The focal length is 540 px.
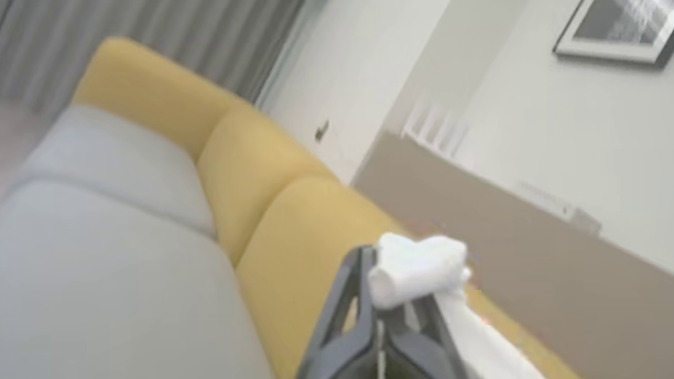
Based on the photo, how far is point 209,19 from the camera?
341.4cm

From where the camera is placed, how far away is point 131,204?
1.510m

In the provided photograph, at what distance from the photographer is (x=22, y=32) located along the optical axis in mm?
3124

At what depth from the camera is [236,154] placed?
2108 millimetres

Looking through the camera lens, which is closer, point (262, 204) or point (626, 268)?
point (626, 268)

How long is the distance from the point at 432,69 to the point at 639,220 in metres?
0.936

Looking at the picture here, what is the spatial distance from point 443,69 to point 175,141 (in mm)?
1380

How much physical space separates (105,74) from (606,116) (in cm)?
215.1

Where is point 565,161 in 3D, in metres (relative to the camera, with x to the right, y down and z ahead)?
(0.652, -0.080, 1.496)

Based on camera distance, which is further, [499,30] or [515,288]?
[499,30]

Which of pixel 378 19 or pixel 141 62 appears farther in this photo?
pixel 141 62

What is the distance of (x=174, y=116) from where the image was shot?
264.8cm

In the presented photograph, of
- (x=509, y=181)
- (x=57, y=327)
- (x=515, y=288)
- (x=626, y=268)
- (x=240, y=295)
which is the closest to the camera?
(x=57, y=327)

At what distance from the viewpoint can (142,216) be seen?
1446 millimetres

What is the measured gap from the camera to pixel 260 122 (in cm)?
237.4

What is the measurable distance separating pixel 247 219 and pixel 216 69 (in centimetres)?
205.0

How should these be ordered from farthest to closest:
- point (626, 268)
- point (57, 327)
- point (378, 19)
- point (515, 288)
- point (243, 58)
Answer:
point (243, 58), point (378, 19), point (515, 288), point (626, 268), point (57, 327)

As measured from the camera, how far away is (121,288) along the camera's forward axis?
1.026m

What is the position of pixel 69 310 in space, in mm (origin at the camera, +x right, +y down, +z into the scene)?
(-424, 193, 873)

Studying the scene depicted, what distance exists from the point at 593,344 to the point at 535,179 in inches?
29.32

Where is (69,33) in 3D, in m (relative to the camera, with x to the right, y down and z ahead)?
(-1.517, -0.886, 3.201)

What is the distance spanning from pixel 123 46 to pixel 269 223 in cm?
154.7

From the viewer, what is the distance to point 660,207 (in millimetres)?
1188
